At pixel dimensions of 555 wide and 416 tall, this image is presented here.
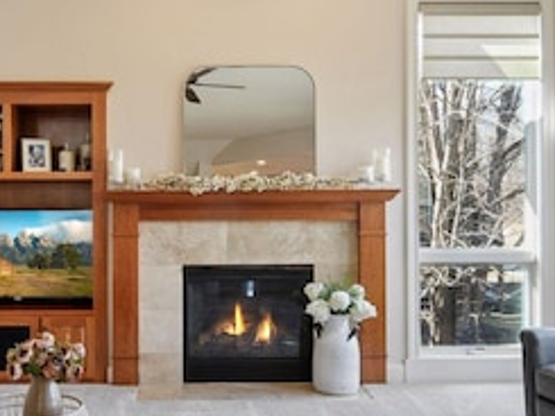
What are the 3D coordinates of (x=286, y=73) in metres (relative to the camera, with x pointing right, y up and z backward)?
(0.05, 0.98, -5.51)

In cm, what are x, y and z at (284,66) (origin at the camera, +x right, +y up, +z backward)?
(3, 103, -551)

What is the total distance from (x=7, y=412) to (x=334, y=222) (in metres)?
3.27

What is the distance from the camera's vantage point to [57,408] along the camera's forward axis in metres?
2.45

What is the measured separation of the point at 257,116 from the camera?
17.9 ft

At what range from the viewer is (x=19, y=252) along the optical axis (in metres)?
5.30

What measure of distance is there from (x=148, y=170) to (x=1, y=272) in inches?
51.6

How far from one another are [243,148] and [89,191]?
1.19 metres

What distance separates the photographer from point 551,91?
18.8 feet

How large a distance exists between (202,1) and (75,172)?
1550mm

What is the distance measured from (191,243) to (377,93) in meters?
1.74

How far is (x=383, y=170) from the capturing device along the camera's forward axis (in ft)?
18.0

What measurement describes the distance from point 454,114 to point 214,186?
6.22 feet

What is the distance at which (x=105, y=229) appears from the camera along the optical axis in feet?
17.6

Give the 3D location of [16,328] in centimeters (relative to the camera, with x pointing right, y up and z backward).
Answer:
(-187, -87, -520)

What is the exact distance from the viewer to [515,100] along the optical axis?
5763mm

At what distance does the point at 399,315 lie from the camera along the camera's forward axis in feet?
18.3

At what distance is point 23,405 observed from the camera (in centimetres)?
253
